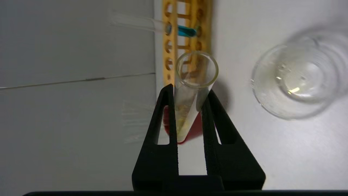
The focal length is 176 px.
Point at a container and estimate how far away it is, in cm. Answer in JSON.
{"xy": [258, 89], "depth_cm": 27.1}
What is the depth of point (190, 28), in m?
0.33
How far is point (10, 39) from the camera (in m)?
0.34
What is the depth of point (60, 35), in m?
0.38
